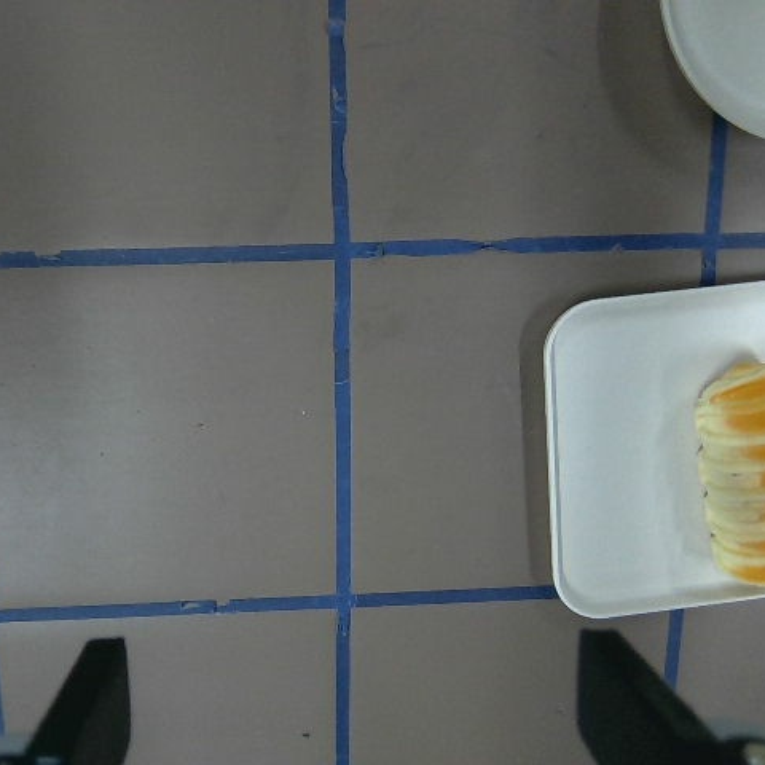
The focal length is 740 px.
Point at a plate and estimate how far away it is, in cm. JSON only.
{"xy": [631, 359], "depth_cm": 48.5}
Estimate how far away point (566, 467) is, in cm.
49.8
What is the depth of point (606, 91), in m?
0.45
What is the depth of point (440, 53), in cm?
44.4
